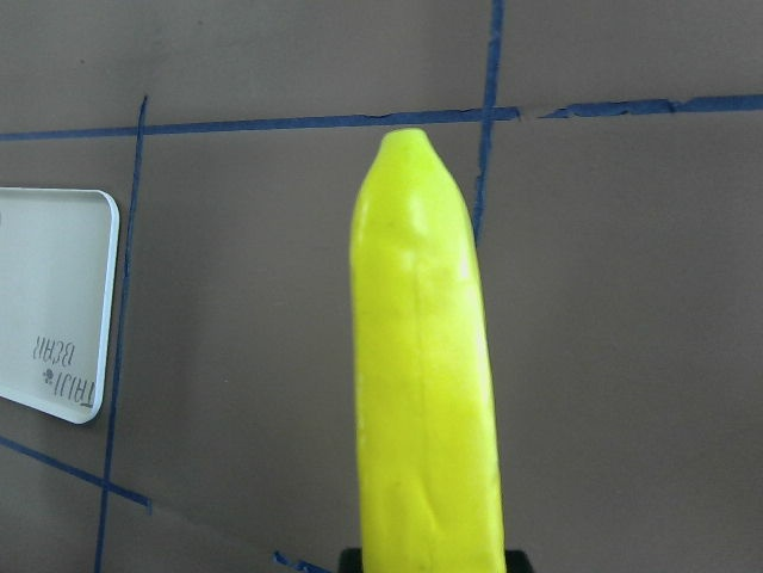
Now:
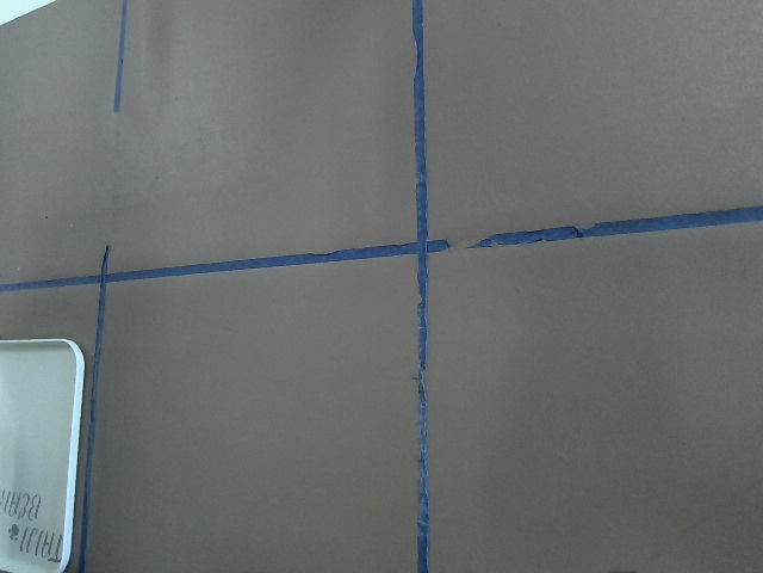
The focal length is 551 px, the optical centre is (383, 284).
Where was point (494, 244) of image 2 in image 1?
[570, 114]
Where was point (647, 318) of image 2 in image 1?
[735, 207]
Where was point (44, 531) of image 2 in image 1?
[77, 378]
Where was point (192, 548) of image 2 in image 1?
[221, 404]
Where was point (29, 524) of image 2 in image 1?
[63, 370]
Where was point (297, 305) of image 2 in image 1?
[344, 170]
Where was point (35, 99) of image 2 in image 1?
out of view
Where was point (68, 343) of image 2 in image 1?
[103, 194]
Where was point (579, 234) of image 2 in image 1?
[672, 108]
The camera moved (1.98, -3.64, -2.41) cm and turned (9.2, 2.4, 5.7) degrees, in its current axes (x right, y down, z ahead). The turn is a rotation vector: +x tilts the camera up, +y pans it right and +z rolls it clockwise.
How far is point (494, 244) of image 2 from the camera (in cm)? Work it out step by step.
Match in image 1: (570, 114)
Lens distortion: small
Without the rotation = (570, 114) rotated by (-9.2, -2.4, -5.7) degrees = (526, 193)
Parallax in y = 193 − 244 = -51 px
Pixels from centre = 193 − 284 = -91 px
Depth = (focal length × move down − pixels from centre × move ahead) / parallax = (551 × (-3.64) − (-91) × (-2.41)) / (-51) = (-2005.64 − 219.31) / (-51) = -2224.95 / (-51) = 43.6 cm
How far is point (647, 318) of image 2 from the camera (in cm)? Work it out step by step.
Match in image 1: (735, 207)
Lens distortion: small
Without the rotation = (735, 207) rotated by (-9.2, -2.4, -5.7) degrees = (694, 265)
Parallax in y = 265 − 318 = -53 px
Pixels from centre = 265 − 284 = -19 px
Depth = (focal length × move down − pixels from centre × move ahead) / parallax = (551 × (-3.64) − (-19) × (-2.41)) / (-53) = (-2005.64 − 45.79) / (-53) = -2051.43 / (-53) = 38.7 cm
